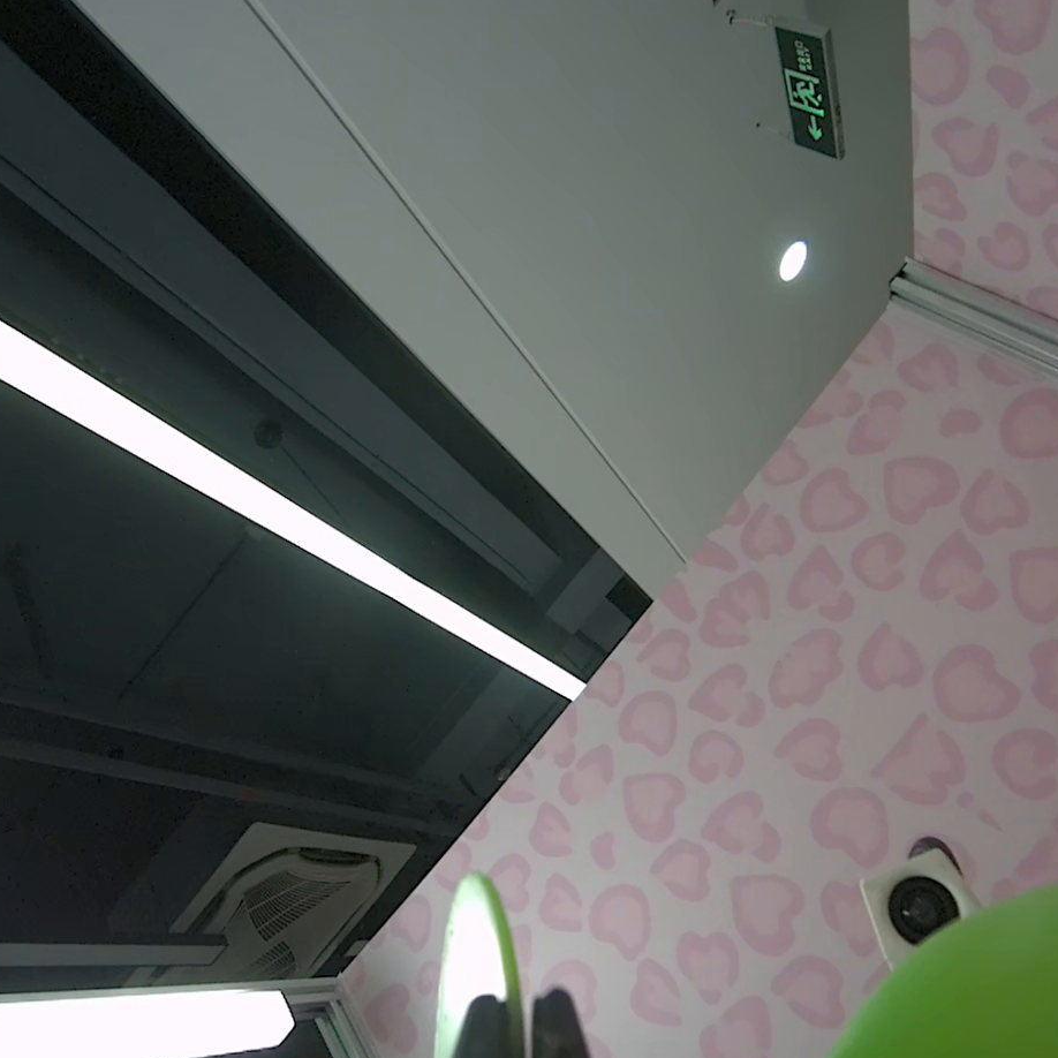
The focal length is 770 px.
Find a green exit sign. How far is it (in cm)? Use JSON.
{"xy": [807, 50], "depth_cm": 178.0}
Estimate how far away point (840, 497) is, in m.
0.85
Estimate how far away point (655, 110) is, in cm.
189.1
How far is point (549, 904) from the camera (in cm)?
87.1
